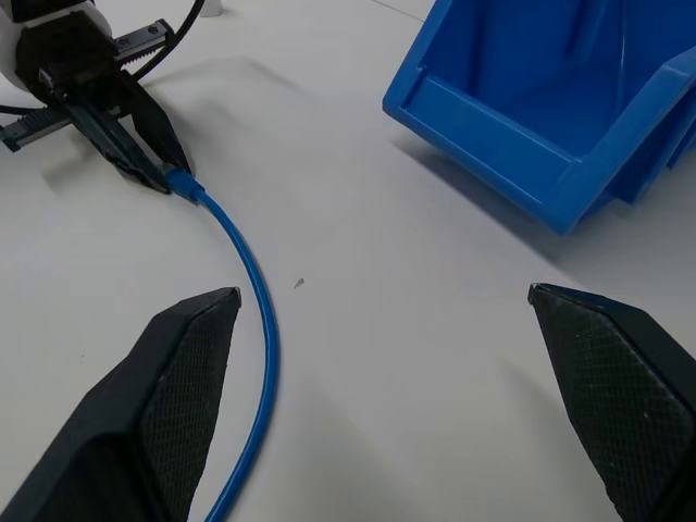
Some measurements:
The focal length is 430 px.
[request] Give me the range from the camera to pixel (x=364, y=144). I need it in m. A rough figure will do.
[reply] 0.26 m
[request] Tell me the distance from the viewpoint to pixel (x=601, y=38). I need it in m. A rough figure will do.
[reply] 0.26 m
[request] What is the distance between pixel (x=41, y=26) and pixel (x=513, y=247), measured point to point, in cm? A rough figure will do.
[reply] 27 cm
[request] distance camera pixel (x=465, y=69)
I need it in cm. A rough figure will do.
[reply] 22 cm
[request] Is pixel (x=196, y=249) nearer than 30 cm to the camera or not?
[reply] yes
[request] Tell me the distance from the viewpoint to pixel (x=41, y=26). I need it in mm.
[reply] 221 mm
